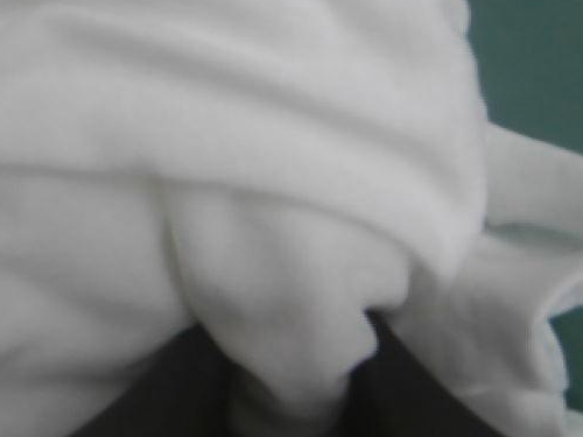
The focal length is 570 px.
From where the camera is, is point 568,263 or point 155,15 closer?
point 155,15

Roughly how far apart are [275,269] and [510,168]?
5.5cm

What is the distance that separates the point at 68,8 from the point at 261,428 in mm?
75

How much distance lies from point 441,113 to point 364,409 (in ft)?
0.157

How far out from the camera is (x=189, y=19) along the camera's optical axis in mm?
84

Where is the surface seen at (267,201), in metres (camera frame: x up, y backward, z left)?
(0.003, -0.084, 0.004)

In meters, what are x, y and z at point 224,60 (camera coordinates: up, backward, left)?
(0.023, -0.084, 0.010)

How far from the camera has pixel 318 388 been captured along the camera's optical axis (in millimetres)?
92

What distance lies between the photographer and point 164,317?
95 millimetres

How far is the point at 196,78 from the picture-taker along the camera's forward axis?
0.084m

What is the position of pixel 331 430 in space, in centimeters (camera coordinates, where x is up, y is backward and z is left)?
(-3.7, -10.3, -0.7)

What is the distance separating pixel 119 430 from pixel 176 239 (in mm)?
28

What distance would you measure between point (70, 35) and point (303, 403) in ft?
0.221

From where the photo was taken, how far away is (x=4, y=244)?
9.0 centimetres

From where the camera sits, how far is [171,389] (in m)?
0.083

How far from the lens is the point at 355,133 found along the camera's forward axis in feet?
0.289

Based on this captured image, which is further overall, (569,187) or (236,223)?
(569,187)

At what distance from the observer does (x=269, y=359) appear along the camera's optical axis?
8.9cm

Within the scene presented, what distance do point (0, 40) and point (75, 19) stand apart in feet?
0.040

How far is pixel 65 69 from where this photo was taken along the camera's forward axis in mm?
85

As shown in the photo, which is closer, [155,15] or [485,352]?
[155,15]
